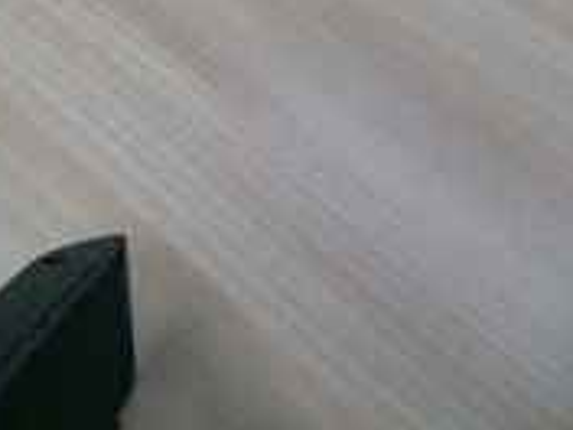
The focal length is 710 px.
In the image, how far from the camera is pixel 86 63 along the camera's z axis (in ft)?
0.406

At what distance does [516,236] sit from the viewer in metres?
0.108

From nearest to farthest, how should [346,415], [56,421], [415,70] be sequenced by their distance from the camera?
1. [56,421]
2. [346,415]
3. [415,70]

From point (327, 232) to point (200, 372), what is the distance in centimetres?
2.8

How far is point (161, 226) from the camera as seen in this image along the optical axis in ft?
0.367

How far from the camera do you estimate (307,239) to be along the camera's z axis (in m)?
0.109

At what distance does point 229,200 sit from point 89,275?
0.038 metres

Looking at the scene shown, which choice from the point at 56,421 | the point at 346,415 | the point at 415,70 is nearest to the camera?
the point at 56,421

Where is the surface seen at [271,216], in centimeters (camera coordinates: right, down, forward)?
(-0.2, 0.0, 11.1)

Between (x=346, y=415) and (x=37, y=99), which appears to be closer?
(x=346, y=415)

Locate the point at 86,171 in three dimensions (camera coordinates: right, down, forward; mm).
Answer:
(-32, -7, 116)

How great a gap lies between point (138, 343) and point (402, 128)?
0.053 meters

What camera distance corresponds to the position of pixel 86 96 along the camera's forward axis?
121 mm

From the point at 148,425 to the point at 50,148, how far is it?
0.157ft

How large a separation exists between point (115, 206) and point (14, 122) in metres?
0.024

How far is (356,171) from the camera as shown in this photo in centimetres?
11.3

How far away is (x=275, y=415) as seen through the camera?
3.94 inches

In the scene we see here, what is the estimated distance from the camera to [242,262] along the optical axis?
10.9 cm

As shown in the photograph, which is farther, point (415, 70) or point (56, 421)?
point (415, 70)

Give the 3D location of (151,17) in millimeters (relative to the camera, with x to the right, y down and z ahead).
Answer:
(-24, -35, 127)

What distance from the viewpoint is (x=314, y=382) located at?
102 millimetres

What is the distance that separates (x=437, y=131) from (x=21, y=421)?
77mm

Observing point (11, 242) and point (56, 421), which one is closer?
point (56, 421)
